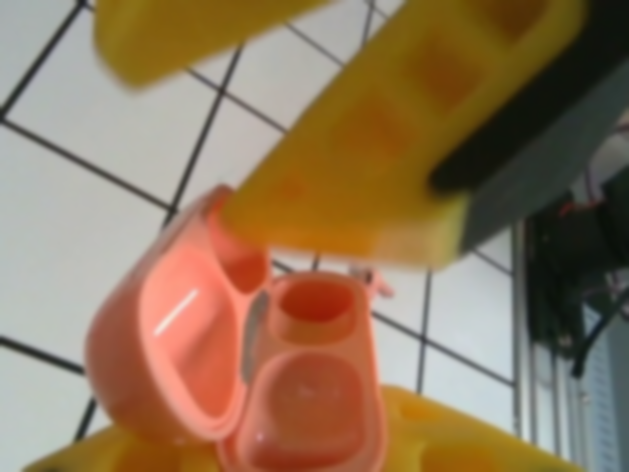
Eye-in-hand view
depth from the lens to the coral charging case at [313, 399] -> about 7.6 cm
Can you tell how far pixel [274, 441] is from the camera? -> about 6.9 cm
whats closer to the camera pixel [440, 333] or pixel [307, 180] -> pixel [307, 180]
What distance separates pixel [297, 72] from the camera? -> about 41.0 cm
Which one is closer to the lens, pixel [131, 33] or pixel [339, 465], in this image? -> pixel [339, 465]
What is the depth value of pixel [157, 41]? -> about 10.0 cm
